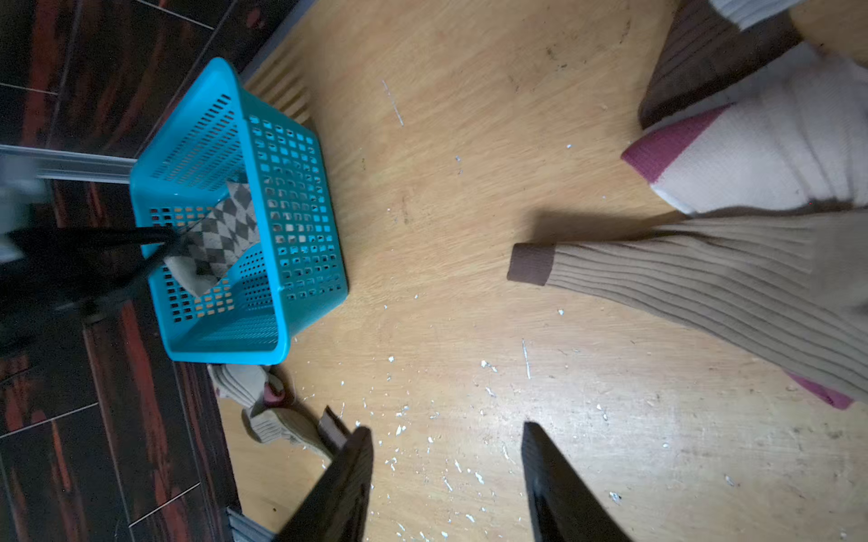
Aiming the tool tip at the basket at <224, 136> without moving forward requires 26 centimeters left and 6 centimeters up.
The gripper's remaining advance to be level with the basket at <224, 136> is 33 centimeters.
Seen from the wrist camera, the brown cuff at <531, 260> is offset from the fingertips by 6 centimeters right.
